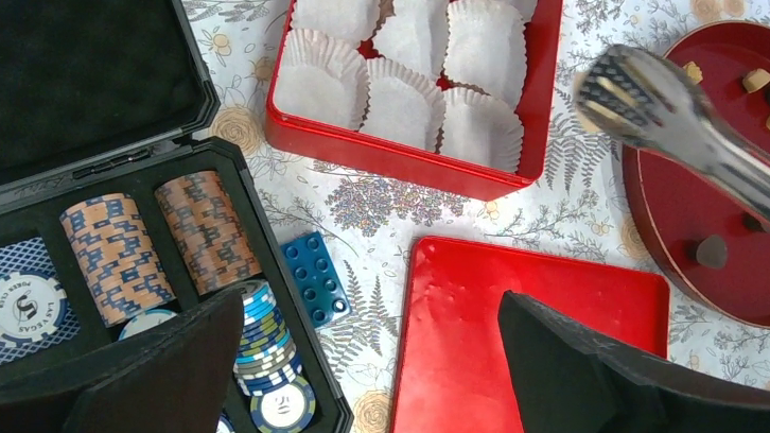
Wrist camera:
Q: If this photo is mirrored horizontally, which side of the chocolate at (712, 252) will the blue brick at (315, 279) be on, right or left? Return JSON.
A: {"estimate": "right"}
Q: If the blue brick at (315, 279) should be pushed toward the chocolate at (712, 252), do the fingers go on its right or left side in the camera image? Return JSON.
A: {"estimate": "left"}
